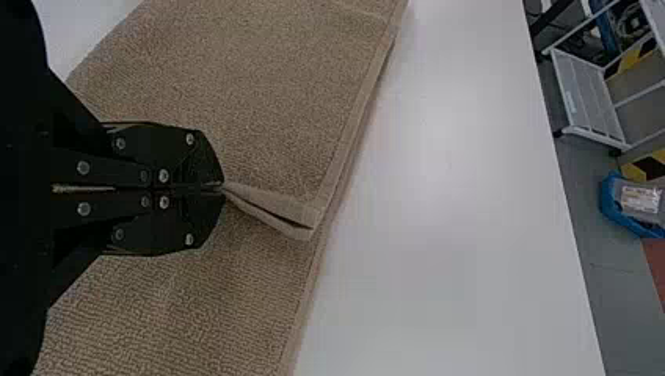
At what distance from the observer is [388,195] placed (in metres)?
0.258

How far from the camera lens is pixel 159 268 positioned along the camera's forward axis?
186 mm

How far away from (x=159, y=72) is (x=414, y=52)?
0.755 feet

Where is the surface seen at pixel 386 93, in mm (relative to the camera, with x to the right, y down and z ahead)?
(43, -82, 300)

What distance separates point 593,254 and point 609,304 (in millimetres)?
208

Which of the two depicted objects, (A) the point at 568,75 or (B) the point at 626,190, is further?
(A) the point at 568,75

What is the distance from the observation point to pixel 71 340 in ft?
0.536

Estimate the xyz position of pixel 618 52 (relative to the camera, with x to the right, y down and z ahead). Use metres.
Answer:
(1.625, -0.777, 1.952)

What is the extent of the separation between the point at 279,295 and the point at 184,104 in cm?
14.0

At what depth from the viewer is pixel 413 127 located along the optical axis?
29.4 centimetres

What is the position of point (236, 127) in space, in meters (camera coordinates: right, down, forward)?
(-0.068, -0.039, 0.227)

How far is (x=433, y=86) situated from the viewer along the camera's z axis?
1.060 ft

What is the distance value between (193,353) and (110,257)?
6.8 cm

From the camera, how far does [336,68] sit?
266mm

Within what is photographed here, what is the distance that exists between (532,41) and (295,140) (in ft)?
7.471

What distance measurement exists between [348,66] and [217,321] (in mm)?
203

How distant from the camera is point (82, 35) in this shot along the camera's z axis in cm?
22.7

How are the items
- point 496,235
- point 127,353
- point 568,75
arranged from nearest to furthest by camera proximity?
point 127,353 → point 496,235 → point 568,75

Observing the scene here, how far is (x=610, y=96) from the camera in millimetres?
1936

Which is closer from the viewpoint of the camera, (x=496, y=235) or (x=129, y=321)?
(x=129, y=321)

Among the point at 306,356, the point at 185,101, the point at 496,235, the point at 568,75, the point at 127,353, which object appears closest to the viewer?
the point at 127,353

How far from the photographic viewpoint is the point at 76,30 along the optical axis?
8.92 inches

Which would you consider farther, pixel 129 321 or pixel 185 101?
pixel 185 101
